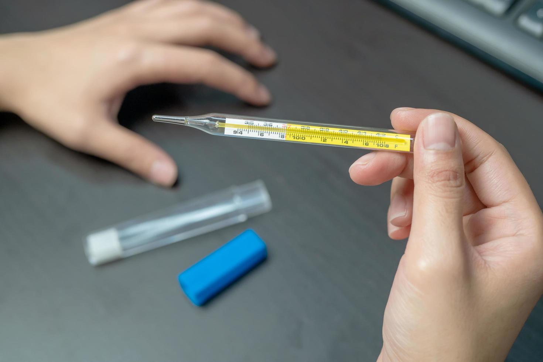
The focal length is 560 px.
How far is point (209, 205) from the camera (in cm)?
25.8
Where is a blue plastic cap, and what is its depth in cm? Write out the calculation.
Location: (222, 267)
Edges: (185, 293), (261, 240)
Apparent span = sqrt((261 - 185)^2 + (293 - 240)^2) = 93 px
Actual span ≈ 3.9 cm
Depth = focal length * actual span / apparent span = 560 * 3.9 / 93 = 23.5 cm
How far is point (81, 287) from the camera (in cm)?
23.9
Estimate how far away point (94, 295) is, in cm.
23.8
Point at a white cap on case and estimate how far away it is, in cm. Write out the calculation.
Location: (103, 247)
Edges: (86, 256), (118, 237)
Apparent span = sqrt((118 - 86)^2 + (256 - 237)^2) = 37 px
Actual span ≈ 1.6 cm
Depth = focal length * actual span / apparent span = 560 * 1.6 / 37 = 24.2 cm
